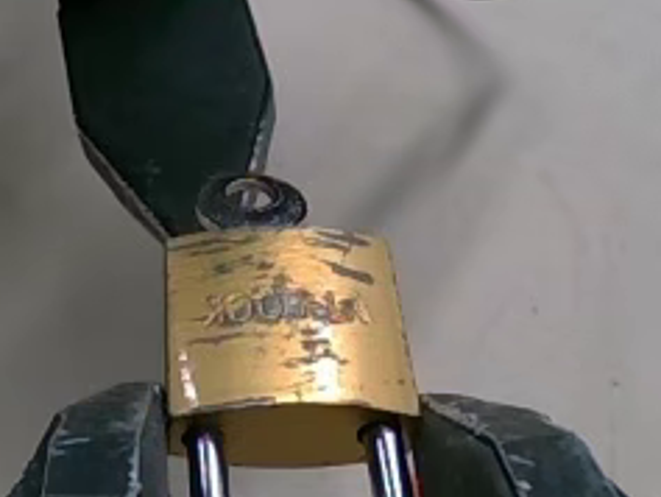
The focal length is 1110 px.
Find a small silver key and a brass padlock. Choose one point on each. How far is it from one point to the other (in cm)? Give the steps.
Small silver key: at (241, 202), depth ≈ 14.3 cm
Brass padlock: at (288, 342), depth ≈ 10.8 cm
Offset in the image plane ≈ 1.9 cm
Depth offset = 14.3 - 10.8 = 3.5 cm
Straight-line distance = √(offset in the image plane² + depth offset²) = √(1.9² + 3.5²) = 4.0 cm
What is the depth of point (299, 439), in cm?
11.0
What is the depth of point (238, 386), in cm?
10.5
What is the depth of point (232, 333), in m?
0.109
